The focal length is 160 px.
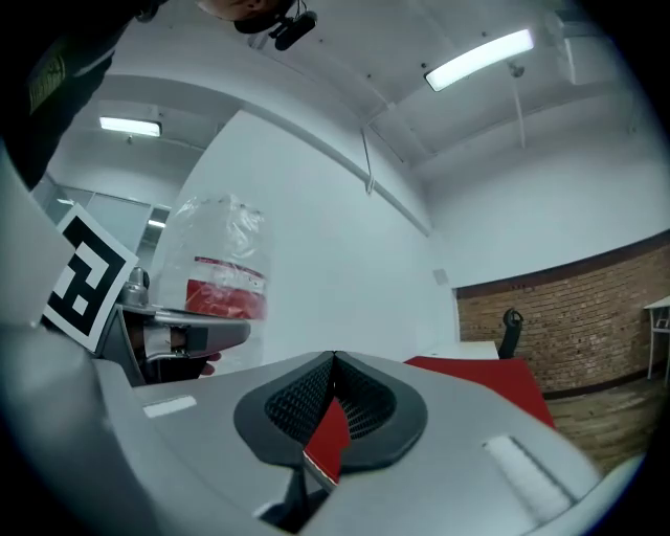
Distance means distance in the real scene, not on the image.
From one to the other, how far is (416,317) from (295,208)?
1187 mm

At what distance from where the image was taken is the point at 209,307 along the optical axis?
0.211m

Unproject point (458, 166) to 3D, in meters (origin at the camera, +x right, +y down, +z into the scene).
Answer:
(1.683, -1.411, 1.623)

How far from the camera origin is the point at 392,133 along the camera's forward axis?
144.5 cm

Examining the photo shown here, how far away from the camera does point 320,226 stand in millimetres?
747

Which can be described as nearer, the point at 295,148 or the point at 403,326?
the point at 295,148

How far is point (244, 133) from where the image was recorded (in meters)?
0.564

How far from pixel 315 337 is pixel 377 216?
3.008 ft

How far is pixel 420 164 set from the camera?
173.0 cm

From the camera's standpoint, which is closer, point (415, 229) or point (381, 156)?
point (381, 156)

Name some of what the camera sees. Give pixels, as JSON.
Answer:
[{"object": "big water bottle", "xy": [220, 283]}, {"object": "dark office chair", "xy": [511, 333]}, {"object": "brick wall", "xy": [565, 335]}]

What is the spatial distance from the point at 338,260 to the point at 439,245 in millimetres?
1638

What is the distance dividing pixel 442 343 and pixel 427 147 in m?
2.365

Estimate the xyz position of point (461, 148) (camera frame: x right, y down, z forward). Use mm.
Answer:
(1557, -1506, 1357)

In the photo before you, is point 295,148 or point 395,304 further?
point 395,304

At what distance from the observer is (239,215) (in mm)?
278

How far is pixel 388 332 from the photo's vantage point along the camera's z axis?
92.0cm

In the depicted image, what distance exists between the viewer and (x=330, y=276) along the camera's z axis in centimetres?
72.4
